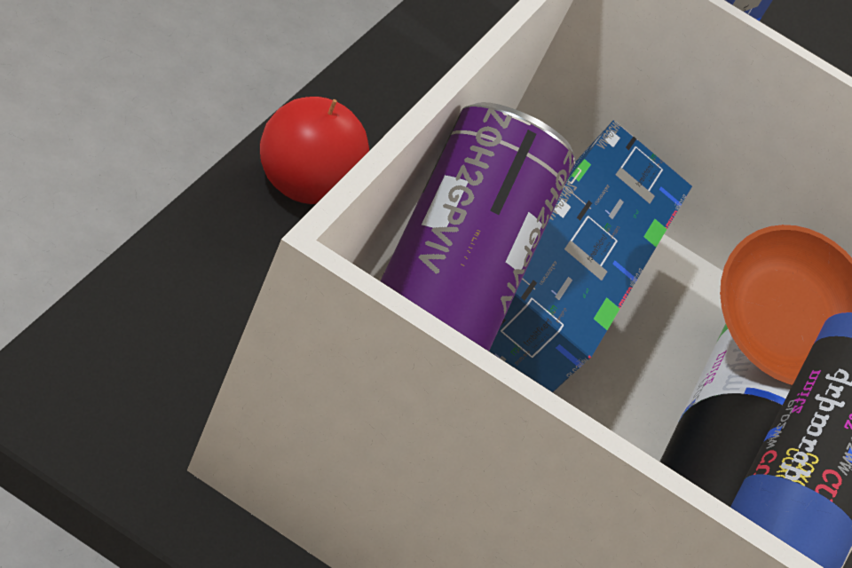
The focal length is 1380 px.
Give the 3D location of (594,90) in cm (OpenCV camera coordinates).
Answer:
(11.3, -13.0, 92.7)

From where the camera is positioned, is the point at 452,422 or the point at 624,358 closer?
the point at 452,422

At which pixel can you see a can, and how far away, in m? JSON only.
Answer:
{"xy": [480, 218], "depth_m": 0.689}

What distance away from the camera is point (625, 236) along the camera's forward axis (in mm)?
822

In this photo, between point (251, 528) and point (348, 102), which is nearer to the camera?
point (251, 528)

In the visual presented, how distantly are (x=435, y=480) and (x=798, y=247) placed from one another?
0.292 m

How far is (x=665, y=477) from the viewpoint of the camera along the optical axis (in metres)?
0.565

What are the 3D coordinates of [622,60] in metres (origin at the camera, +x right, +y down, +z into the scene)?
(0.129, -0.146, 0.906)

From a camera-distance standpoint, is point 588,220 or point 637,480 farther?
point 588,220

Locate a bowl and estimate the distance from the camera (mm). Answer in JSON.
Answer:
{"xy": [784, 295], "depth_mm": 786}

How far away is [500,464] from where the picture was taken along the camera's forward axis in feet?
1.949

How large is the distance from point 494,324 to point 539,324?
0.055 m

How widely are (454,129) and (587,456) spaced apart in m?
0.219

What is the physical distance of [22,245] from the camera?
5.910ft

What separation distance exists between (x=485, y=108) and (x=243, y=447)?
0.688 ft

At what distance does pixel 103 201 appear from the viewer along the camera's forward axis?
6.257ft

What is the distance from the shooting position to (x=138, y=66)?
2.128 metres

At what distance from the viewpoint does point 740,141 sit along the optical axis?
90.0cm

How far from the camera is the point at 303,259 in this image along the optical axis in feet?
1.900
